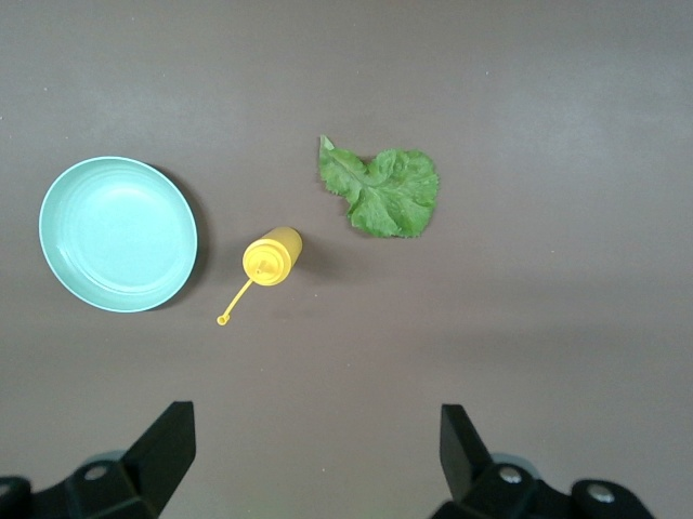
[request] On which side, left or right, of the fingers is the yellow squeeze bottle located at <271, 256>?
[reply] Should be left.
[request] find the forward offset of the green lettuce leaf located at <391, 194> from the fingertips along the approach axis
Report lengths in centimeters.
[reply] 38.1 centimeters ahead.
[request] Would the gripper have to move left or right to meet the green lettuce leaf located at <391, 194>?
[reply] I'd say right.
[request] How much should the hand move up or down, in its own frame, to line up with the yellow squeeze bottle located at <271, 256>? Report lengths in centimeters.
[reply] The gripper should go 3.6 centimeters up.
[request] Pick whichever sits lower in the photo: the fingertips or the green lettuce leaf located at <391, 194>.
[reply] In the photo, the fingertips appear lower than the green lettuce leaf located at <391, 194>.
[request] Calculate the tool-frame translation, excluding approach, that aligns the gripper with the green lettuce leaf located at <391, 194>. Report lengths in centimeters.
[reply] Move 6.8 centimeters right and 10.1 centimeters up.
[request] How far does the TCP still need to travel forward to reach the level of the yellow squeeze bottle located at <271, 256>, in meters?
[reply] 0.244 meters more.
